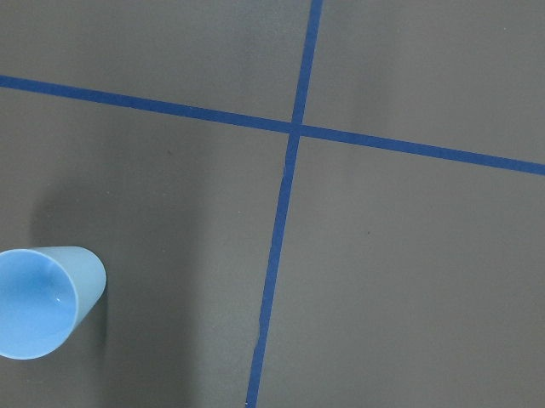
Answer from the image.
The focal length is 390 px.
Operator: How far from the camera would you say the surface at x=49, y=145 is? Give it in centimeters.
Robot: About 34.2 centimeters from the camera.
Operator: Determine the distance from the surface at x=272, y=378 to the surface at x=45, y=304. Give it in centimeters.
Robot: I get 20.7 centimeters.
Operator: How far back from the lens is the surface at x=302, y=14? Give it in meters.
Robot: Approximately 0.347 meters.
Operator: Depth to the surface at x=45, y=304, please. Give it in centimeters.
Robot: Estimated at 32.2 centimeters.
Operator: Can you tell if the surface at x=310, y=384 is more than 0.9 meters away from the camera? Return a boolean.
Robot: false
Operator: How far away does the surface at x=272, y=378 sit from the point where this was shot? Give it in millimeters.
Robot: The depth is 364 millimeters.
